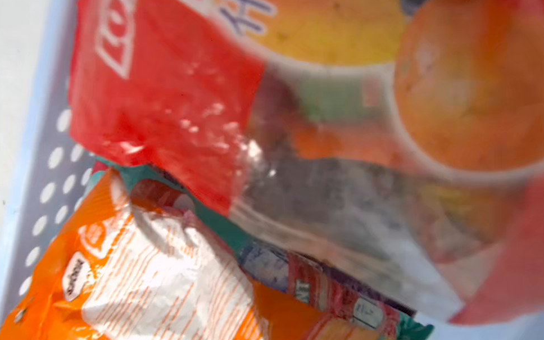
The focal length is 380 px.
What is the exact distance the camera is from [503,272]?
7.7 centimetres

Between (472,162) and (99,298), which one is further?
(99,298)

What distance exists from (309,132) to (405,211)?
2.3cm

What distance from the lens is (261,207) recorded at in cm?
8.1

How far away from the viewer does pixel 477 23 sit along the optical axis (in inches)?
2.84

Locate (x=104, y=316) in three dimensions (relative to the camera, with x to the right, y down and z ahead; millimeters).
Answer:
(-63, 51, 129)

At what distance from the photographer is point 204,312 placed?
0.128 m

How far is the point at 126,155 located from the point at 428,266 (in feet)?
0.226

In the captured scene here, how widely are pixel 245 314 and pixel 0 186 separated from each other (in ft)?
0.596

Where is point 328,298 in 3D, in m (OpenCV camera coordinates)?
(0.020, 0.045, 0.145)

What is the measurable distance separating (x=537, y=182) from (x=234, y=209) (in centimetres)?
5.4

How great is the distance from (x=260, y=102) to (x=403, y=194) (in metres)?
0.031

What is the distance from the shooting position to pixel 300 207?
0.080 metres

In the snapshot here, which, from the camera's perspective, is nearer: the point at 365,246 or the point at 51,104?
the point at 365,246

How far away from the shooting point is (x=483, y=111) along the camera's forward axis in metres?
0.073

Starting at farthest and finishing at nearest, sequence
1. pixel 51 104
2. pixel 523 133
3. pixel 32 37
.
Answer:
pixel 32 37 → pixel 51 104 → pixel 523 133

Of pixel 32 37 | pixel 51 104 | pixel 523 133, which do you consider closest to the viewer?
pixel 523 133

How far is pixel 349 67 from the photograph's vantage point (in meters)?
0.072

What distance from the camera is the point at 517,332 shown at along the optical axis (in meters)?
0.222

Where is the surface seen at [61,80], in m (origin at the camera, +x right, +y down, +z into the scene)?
(-0.073, -0.029, 0.122)

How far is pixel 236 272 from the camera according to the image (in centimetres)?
12.8

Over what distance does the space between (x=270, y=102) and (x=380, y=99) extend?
20 mm

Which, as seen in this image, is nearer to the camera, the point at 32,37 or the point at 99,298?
the point at 99,298
